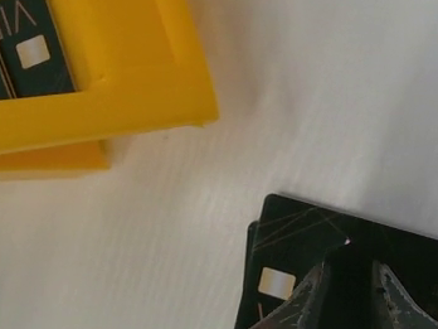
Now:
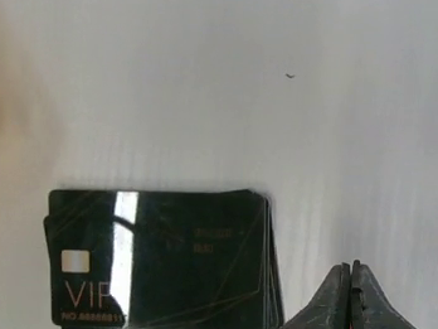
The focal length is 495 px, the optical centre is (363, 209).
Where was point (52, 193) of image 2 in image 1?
[270, 197]
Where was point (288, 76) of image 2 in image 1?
out of view
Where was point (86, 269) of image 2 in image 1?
[286, 296]
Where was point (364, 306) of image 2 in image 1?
on the gripper
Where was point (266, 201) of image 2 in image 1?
out of view
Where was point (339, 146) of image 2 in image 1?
out of view
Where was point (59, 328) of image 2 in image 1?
out of view
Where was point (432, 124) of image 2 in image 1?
out of view
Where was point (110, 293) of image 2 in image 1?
out of view
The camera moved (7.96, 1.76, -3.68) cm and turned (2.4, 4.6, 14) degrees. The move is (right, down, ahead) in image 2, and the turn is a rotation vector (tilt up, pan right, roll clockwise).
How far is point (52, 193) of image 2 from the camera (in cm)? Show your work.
Match in image 1: (270, 197)
Lens distortion: too large to triangulate
Depth by eye ≈ 19.0 cm
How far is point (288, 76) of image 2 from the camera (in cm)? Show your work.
Match in image 1: out of view, so can't triangulate
Depth by eye ≈ 18.4 cm
